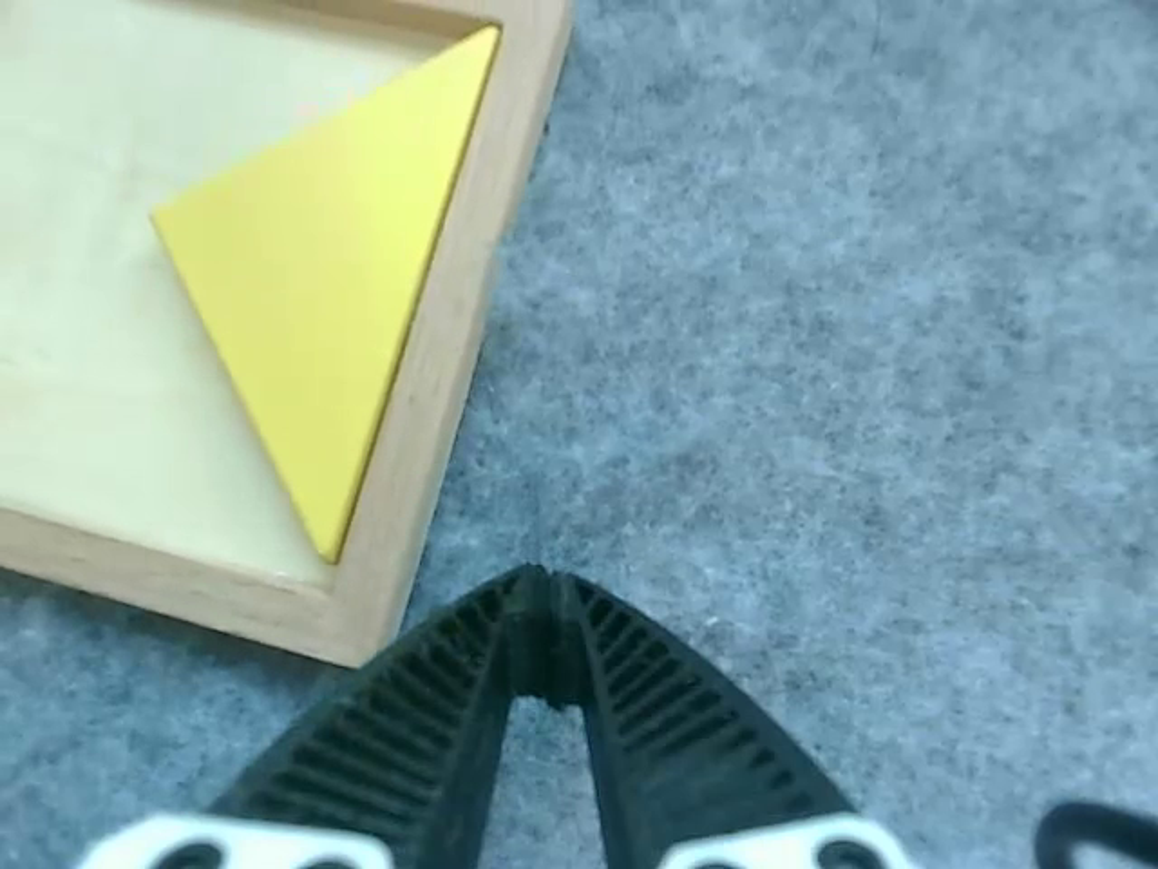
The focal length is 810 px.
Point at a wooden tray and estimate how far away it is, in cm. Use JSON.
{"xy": [142, 498], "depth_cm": 14.0}
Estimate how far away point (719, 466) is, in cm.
13.7
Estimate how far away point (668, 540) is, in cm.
13.6
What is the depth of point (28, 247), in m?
0.147
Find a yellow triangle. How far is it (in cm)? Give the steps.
Pixel: (299, 252)
Edge pixels: (155, 214), (416, 295)
Span in pixels = √((416 − 155)² + (295 − 214)²) = 273 px
Actual span ≈ 4.7 cm
Depth = focal length × actual span ÷ span in pixels = 810 × 4.7 ÷ 273 = 13.9 cm
